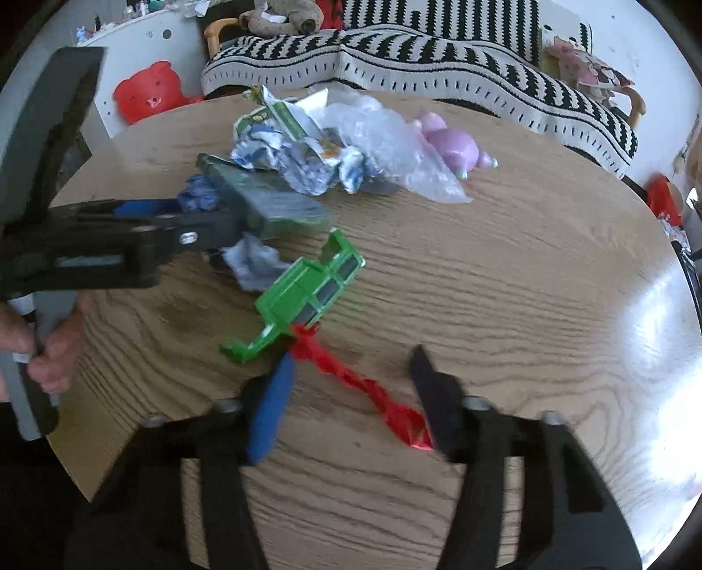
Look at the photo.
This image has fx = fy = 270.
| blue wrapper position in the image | 200,197 |
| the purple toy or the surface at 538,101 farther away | The surface at 538,101. |
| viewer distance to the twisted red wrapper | 11 centimeters. |
